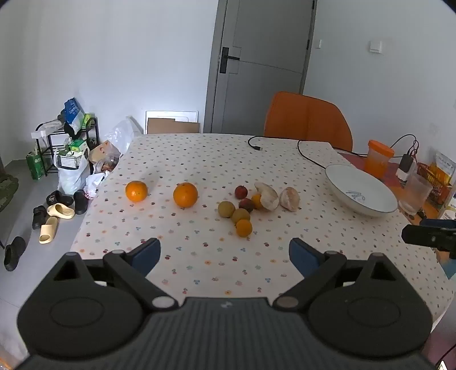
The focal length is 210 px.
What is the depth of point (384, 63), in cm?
81.5
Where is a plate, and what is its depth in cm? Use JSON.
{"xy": [363, 193], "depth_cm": 46.8}
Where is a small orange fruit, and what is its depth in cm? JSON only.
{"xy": [185, 193], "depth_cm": 34.1}
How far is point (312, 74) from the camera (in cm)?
158.2
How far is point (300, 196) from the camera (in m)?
0.42
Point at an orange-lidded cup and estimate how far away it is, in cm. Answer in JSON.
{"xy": [379, 154], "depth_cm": 55.4}
